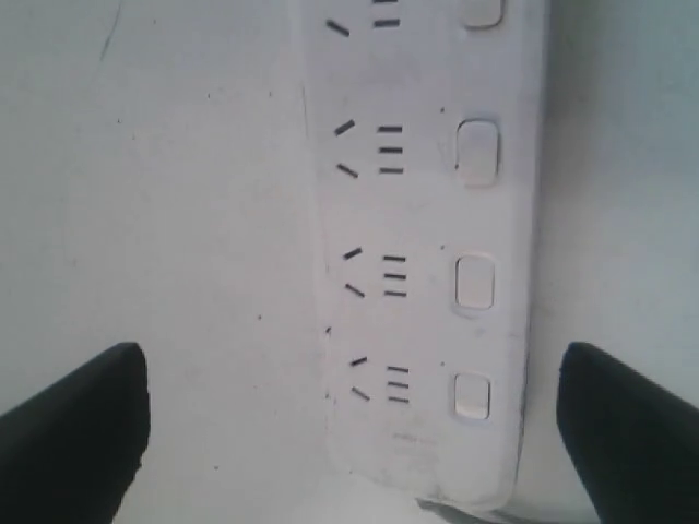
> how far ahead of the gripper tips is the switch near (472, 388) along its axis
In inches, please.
1.7 in ahead.
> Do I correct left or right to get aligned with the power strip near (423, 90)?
That's right.
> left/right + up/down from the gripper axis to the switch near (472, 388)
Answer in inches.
Shift 1.5 in to the right and 1.3 in down.
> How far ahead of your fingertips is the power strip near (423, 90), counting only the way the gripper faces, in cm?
Roughly 4.8 cm.
